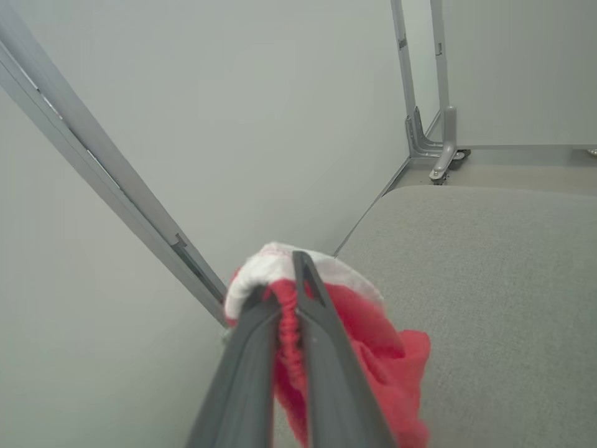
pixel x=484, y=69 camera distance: 80.8 cm
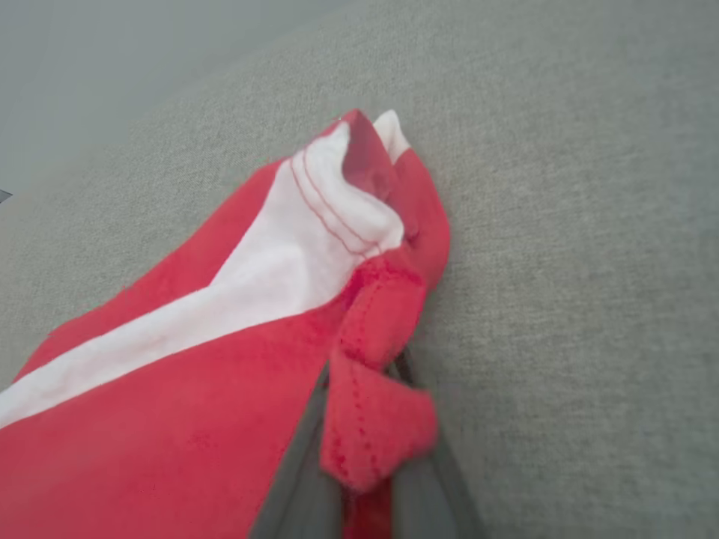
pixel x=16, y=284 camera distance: 25.0 cm
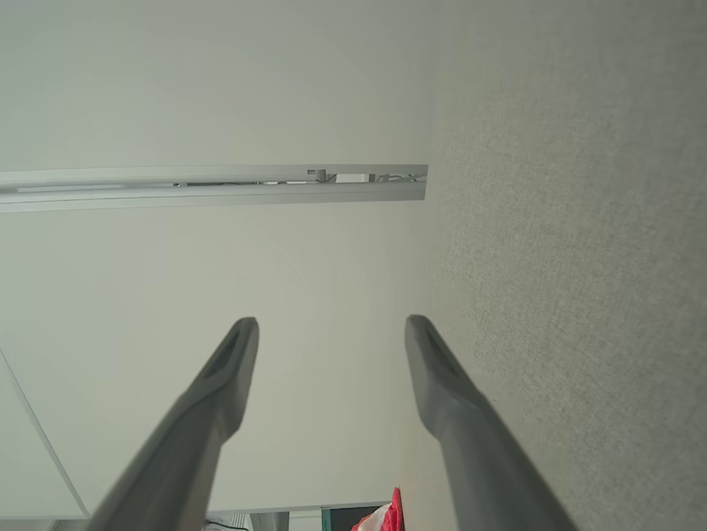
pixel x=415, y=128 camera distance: 70.1 cm
